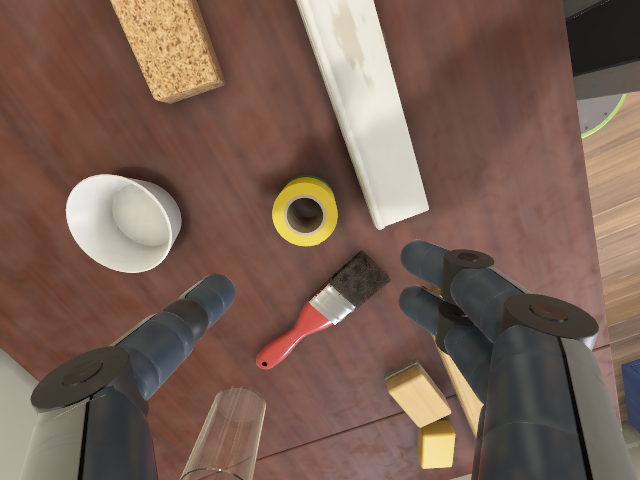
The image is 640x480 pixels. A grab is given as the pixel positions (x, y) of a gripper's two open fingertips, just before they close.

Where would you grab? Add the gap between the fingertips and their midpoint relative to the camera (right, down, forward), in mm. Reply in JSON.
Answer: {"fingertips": [[383, 389], [443, 379]], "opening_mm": 87, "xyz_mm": [137, 212, 395]}

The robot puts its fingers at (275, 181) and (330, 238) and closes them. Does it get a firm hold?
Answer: Yes

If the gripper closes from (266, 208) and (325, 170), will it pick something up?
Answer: Yes

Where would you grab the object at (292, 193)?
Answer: [[266, 199], [345, 216]]

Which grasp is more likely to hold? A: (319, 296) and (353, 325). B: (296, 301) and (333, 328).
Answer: B

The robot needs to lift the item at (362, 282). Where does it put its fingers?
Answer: [[295, 301], [330, 330]]

